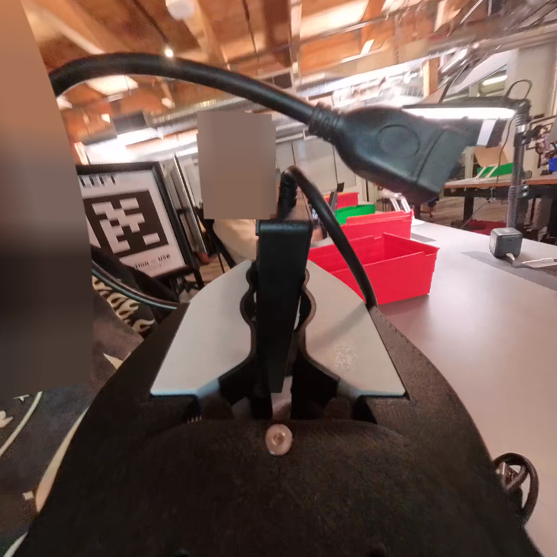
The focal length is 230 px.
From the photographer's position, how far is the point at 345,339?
0.259 ft

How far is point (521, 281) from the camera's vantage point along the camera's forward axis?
0.47 meters

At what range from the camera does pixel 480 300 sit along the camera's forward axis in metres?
0.44

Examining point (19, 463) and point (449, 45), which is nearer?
point (19, 463)

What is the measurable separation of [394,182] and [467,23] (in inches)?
249.39

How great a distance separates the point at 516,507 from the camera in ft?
0.56

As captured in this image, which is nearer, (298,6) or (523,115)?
(523,115)

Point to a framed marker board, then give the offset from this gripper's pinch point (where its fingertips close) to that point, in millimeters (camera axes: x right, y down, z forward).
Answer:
(129, 223), offset (-374, -131, 444)

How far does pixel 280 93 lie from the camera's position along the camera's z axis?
67mm

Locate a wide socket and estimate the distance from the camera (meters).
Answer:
(403, 147), 0.065 meters

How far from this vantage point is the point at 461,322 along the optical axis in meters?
0.40

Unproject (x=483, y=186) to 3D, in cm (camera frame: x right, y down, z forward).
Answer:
(185.3, -83.3, 211.3)

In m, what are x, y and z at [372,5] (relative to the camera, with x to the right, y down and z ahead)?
(1.387, -4.017, 3.444)

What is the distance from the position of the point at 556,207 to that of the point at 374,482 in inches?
115.27

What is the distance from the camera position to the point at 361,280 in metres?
0.11

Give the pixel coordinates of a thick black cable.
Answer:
[186,69]

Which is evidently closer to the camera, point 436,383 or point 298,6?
point 436,383

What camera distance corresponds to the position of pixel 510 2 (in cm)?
345.0

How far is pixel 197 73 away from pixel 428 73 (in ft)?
20.38
